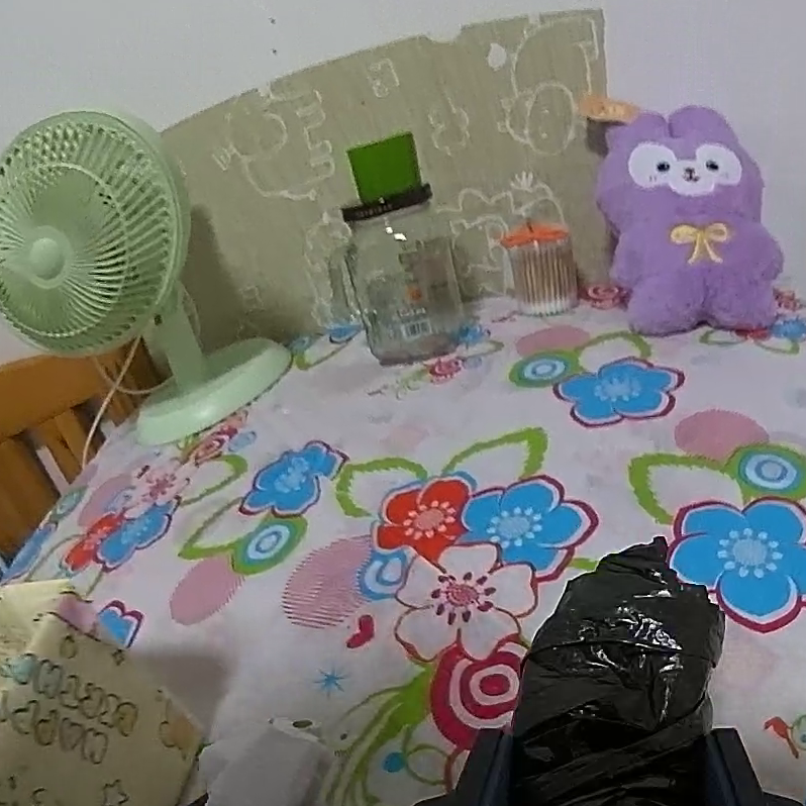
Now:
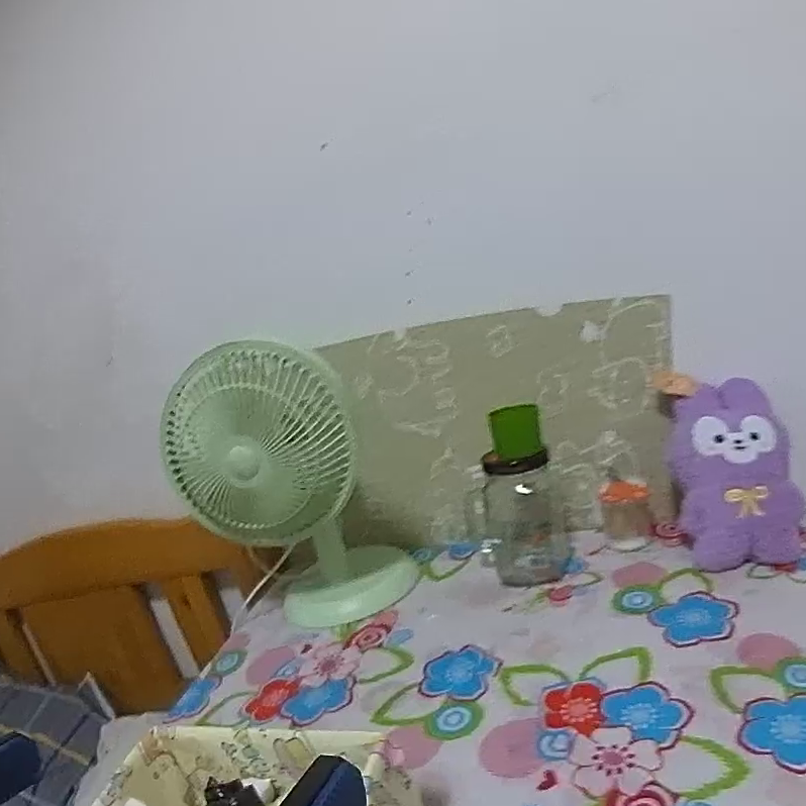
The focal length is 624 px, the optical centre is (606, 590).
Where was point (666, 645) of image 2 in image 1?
[572, 425]
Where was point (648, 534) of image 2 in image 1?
[574, 296]
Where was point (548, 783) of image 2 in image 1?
[362, 636]
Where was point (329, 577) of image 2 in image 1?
[182, 382]
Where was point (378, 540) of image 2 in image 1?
[255, 334]
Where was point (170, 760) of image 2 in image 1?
out of view
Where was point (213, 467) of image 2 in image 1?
[20, 269]
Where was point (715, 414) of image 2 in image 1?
[660, 142]
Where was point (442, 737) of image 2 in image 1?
[247, 570]
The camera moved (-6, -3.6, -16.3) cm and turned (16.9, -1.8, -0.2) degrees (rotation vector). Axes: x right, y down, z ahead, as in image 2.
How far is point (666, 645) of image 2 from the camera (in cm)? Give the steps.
Match in image 1: (572, 425)
Lens distortion: small
Without the rotation = (572, 425) rotated by (-16.9, 1.8, 0.2) degrees = (593, 613)
Parallax in x = 593 − 666 = -73 px
Pixels from centre = 593 − 606 = -13 px
Depth = (focal length × move right − pixels from centre × move ahead) ÷ parallax = (624 × (-6) − (-13) × (-16.3)) ÷ (-73) = (-3744 − 211.9) ÷ (-73) = -3955.9 ÷ (-73) = 54.2 cm
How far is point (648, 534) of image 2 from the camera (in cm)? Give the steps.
Match in image 1: (574, 296)
Lens distortion: too large to triangulate
Depth by eye ≈ 72.4 cm
